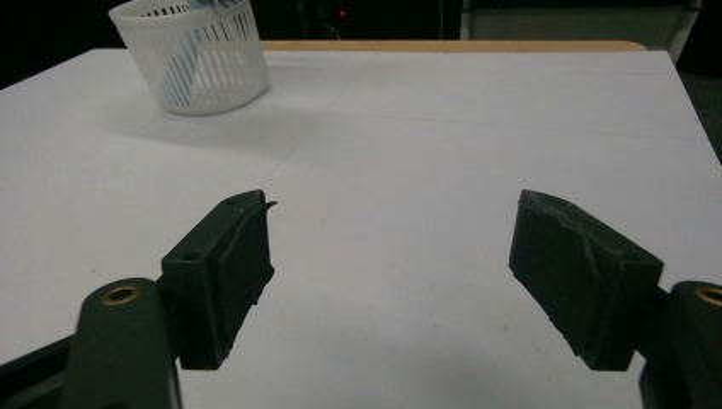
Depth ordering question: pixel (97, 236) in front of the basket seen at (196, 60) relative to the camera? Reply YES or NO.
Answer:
YES
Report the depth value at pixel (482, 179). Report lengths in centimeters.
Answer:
24.2cm or so.
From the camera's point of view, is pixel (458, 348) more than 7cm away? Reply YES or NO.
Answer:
YES
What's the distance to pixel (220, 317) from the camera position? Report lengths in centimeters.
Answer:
Depth: 7.2cm.
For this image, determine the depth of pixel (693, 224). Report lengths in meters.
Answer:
Looks like 0.196m.
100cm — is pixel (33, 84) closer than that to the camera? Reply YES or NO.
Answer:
YES
